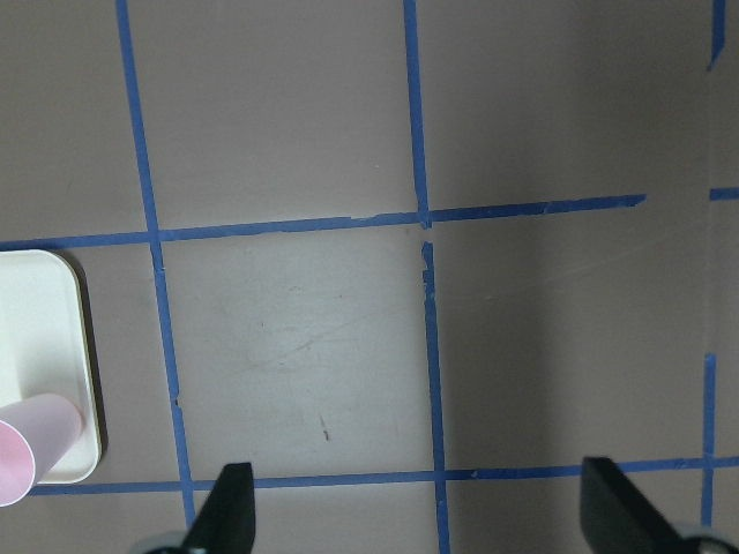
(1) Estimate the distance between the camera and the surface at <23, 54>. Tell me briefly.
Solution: Estimated at 45.8 cm.
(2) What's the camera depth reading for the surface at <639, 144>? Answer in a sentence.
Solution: It's roughly 44.4 cm from the lens.
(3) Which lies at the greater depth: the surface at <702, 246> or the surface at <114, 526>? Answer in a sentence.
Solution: The surface at <114, 526>, it's more distant.
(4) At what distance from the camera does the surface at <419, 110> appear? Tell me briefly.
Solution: About 44.8 cm.
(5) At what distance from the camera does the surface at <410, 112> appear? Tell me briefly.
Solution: Approximately 44.9 cm.
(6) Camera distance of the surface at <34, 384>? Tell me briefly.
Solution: 50.2 cm from the camera.
